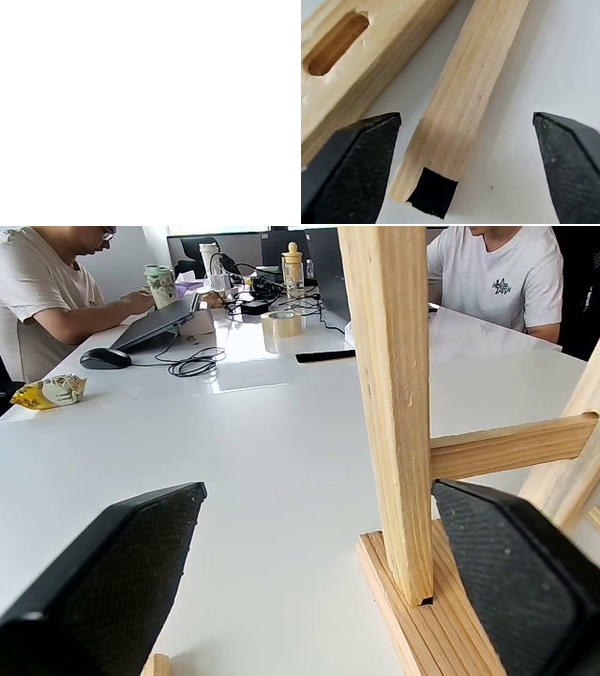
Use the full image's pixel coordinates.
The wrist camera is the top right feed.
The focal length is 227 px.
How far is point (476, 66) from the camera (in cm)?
10.8
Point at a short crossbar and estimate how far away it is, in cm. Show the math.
Location: (471, 56)
Endpoints: (443, 68), (493, 88)
Size in pixels = sqrt((493 - 443)^2 + (88 - 68)^2) = 54 px
True size: about 2.5 cm
Distance from the camera = focal length * true size / size in pixels = 227 * 2.5 / 54 = 10.5 cm
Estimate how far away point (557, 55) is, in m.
0.123
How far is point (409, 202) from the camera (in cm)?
9.8
